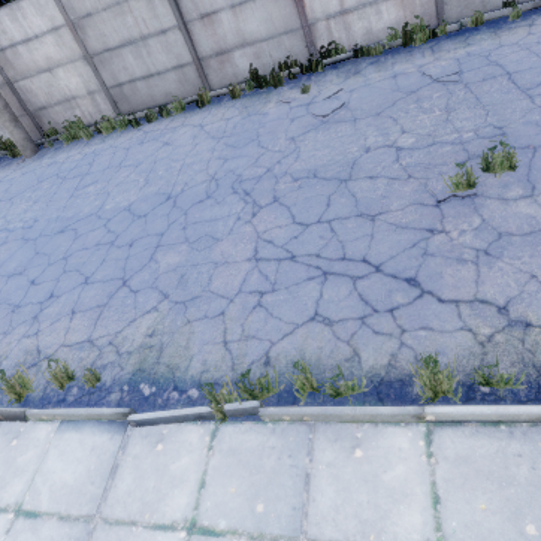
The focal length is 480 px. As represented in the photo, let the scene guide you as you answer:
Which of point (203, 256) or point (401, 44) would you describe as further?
point (401, 44)

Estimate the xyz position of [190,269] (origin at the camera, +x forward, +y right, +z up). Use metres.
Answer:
(6.99, -1.20, 0.04)

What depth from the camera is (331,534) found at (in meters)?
3.99

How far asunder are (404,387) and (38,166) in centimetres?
1170

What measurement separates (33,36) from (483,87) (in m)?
11.1

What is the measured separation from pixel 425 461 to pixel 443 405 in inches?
18.6

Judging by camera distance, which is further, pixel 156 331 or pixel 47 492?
pixel 156 331

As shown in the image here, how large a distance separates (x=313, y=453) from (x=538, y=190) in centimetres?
413

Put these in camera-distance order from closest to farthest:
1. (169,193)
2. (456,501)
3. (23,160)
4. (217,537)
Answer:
(456,501) → (217,537) → (169,193) → (23,160)

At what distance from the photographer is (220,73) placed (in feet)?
39.3

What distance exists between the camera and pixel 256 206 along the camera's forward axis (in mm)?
7648

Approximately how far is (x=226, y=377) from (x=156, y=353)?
1.40 metres

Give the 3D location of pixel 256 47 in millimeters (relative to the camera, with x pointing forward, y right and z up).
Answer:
(11393, -378, 5582)

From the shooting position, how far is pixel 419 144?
7489mm

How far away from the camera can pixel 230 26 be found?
11.1m

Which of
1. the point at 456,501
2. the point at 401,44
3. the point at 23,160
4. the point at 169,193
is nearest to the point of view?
the point at 456,501

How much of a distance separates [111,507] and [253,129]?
7430 millimetres

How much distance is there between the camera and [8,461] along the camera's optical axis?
5.47 metres

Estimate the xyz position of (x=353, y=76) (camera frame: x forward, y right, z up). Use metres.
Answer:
(10.13, 1.76, 4.21)

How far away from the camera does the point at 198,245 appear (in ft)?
24.2

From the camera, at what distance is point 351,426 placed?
14.9 ft

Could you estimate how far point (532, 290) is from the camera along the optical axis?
16.4 ft

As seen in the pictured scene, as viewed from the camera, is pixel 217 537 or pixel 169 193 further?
pixel 169 193
